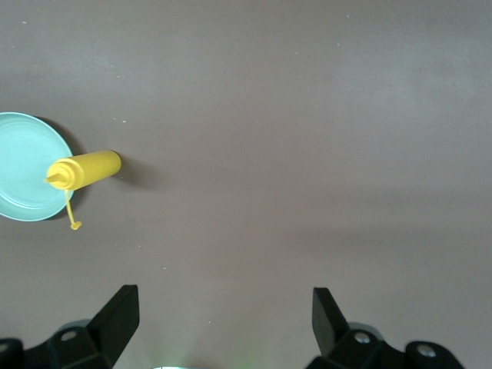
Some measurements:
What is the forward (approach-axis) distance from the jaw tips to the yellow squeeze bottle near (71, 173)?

25.3 cm in the pointing direction.

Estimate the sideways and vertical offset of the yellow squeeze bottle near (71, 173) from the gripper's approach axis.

It's 23.1 cm to the left and 4.8 cm up in the gripper's frame.

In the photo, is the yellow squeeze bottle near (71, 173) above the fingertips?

Yes.

